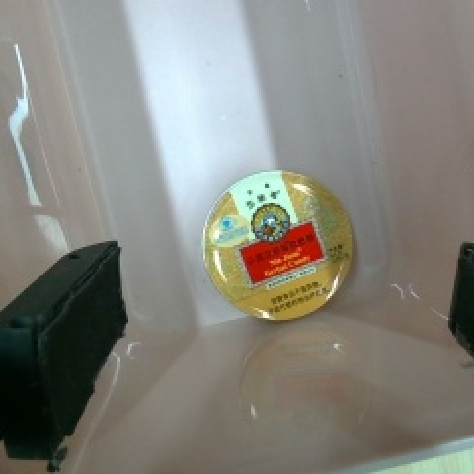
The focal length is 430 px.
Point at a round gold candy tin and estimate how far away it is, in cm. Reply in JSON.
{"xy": [279, 239], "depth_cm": 19.7}
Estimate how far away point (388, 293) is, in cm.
21.4
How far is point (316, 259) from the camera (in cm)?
19.9
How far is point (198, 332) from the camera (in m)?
0.220
